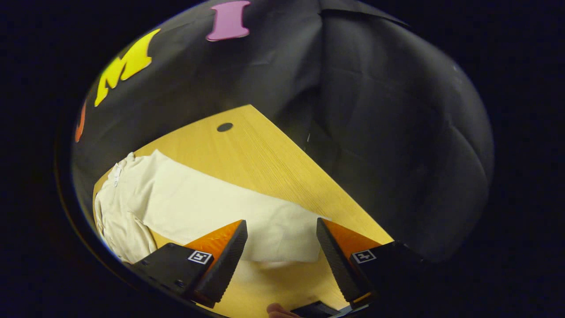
What distance separates the point at (342, 211) from the camera?
20.1 centimeters
What's the distance from my viewpoint to the point at (322, 95)?
61.6 centimeters
Can you tell me whether the point at (262, 266) or the point at (301, 163) is closer to the camera?
the point at (262, 266)
What distance separates the point at (287, 203) from the camera?
22.0 centimeters
need distance the point at (208, 135) to the point at (342, 211)
43.6 centimeters
Depth reading at the point at (224, 65)?
39.3 centimeters
distance camera the point at (208, 135)
40.2 centimeters
